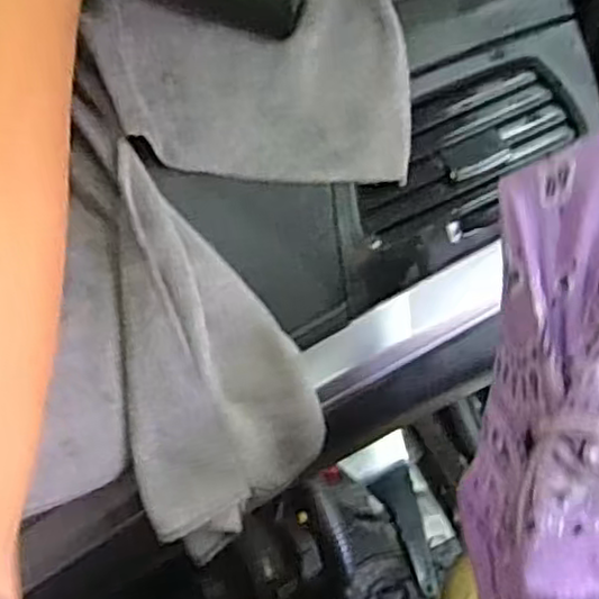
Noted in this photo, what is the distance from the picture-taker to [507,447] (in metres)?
0.352

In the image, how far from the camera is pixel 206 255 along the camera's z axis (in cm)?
35.4

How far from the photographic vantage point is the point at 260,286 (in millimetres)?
373

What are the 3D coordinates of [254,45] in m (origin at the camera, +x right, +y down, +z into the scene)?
(-0.019, -0.114, 0.375)

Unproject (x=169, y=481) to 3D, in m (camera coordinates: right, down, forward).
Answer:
(-0.061, 0.087, 0.371)

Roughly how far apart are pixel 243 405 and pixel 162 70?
0.514 ft

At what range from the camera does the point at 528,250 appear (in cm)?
33.6

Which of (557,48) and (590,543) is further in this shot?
(557,48)

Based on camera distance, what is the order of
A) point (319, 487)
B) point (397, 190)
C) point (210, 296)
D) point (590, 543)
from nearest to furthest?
point (590, 543) < point (210, 296) < point (397, 190) < point (319, 487)

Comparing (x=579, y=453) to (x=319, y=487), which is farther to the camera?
(x=319, y=487)

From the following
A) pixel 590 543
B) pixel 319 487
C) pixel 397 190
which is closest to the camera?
pixel 590 543

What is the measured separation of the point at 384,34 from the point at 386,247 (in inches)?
3.88

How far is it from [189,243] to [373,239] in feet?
0.304

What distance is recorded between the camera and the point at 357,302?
389 millimetres

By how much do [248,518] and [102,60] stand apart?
557mm

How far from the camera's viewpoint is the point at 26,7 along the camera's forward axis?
29.1 cm

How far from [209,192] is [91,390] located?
0.335ft

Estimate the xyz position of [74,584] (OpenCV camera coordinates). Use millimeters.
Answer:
(-249, 319, 868)

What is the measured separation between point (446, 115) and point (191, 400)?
19.1 cm

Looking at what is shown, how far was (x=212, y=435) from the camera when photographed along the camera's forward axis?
0.367 m

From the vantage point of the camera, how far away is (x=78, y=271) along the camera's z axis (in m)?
0.352

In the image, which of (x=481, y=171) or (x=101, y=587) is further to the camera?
(x=101, y=587)

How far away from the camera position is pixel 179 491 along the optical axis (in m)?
0.375
